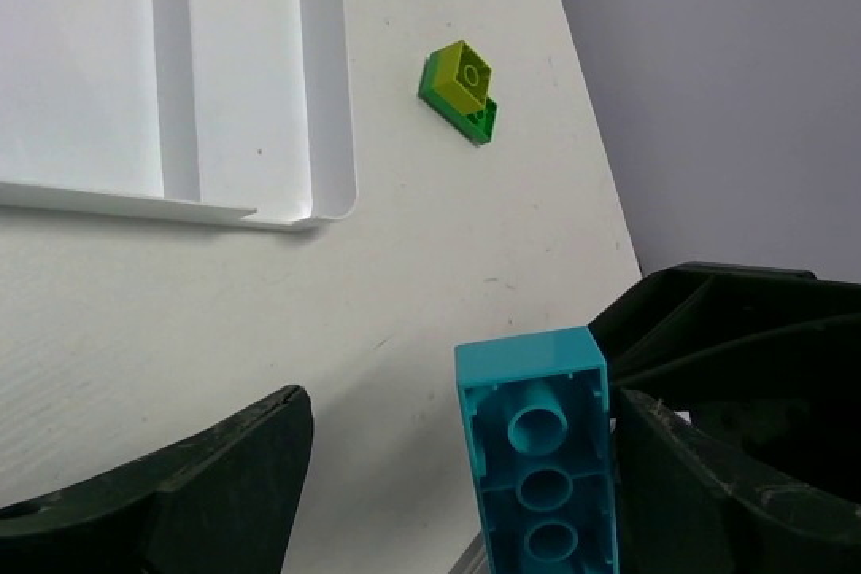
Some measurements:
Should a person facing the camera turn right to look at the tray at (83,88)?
yes

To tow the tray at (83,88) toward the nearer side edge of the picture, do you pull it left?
yes

